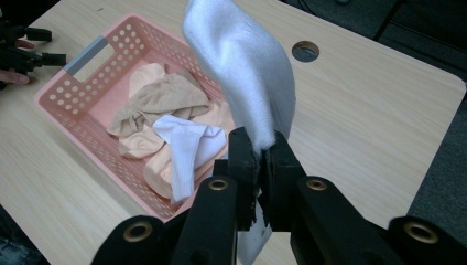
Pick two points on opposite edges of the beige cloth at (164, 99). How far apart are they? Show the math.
Actual span ≈ 15.4 cm
Opposite edges: (116, 114), (201, 89)
Span in pixels = √((201 − 116)² + (114 − 89)²) = 89 px
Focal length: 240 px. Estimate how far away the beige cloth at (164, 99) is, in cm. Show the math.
Distance = focal length × actual span ÷ span in pixels = 240 × 15.4 ÷ 89 = 41.5 cm
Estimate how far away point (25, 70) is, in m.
0.418
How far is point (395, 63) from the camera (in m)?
0.408
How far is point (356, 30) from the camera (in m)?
1.197
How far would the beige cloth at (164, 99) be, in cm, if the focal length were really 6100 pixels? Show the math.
Distance = focal length × actual span ÷ span in pixels = 6100 × 15.4 ÷ 89 = 1055.5 cm
